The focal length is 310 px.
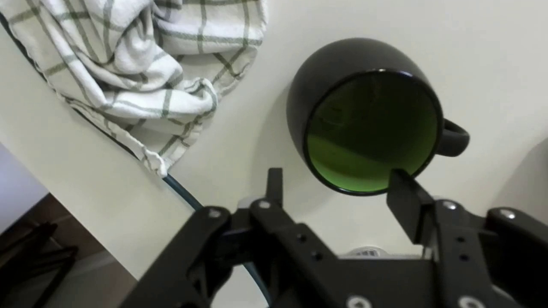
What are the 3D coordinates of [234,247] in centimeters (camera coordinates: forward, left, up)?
(11.5, 1.5, -3.4)

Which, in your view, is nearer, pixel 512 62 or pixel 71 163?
pixel 512 62

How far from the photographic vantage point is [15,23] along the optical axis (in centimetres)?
24.6

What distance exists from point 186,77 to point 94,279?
1.15m

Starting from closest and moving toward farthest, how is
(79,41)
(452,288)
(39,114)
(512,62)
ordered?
(452,288), (79,41), (512,62), (39,114)

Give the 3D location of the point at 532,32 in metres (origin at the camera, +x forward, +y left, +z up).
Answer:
(0.263, -0.214, 0.103)

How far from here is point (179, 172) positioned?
1.106ft

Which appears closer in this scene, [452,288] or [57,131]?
[452,288]

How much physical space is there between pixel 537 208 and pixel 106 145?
468 millimetres

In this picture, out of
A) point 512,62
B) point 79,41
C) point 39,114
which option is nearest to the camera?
point 79,41

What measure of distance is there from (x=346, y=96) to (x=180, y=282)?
217 millimetres

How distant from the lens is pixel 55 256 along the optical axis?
4.230 ft

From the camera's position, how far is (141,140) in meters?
0.32

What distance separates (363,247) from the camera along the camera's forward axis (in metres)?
0.38

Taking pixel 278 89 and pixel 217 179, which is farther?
pixel 217 179

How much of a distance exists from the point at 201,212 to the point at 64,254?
1.50 metres

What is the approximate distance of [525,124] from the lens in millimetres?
301

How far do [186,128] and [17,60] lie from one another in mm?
164

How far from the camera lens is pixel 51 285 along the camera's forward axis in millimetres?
1126

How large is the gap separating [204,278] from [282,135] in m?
0.23

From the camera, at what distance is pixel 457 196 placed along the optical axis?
13.47 inches

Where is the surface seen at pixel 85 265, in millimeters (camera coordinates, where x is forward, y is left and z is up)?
(1232, 748, -434)

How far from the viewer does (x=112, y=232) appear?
1.243 ft
